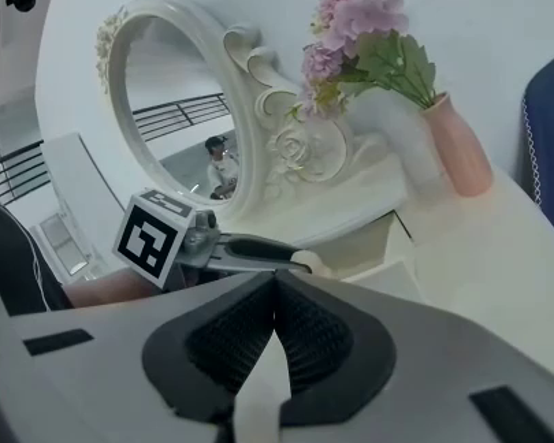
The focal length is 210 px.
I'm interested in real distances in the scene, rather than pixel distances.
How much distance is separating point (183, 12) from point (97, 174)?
1.162m

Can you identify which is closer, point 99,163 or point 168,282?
point 168,282

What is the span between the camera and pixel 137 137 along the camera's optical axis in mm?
594

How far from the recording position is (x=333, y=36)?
0.410ft

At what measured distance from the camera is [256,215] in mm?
487

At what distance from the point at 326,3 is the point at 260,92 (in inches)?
7.46

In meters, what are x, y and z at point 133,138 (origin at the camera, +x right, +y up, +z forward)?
(-0.499, 0.261, 0.585)

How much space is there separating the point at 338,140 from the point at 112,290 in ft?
1.193

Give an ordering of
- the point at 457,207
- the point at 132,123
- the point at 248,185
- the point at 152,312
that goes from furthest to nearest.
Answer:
1. the point at 132,123
2. the point at 248,185
3. the point at 457,207
4. the point at 152,312

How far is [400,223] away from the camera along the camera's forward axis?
0.748 ft

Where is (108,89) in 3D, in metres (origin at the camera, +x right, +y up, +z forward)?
(-0.556, 0.395, 0.465)

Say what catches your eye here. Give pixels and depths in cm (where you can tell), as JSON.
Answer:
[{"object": "oval mirror", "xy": [168, 115]}, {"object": "drawer", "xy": [375, 245], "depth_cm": 24.9}]

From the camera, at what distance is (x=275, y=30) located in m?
0.251

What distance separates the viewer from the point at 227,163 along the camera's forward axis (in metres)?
0.496

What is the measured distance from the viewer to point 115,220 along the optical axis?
100.8 cm

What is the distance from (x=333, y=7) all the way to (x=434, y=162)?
27.5 cm

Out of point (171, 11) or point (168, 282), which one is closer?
point (168, 282)

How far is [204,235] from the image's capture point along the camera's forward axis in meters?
0.215
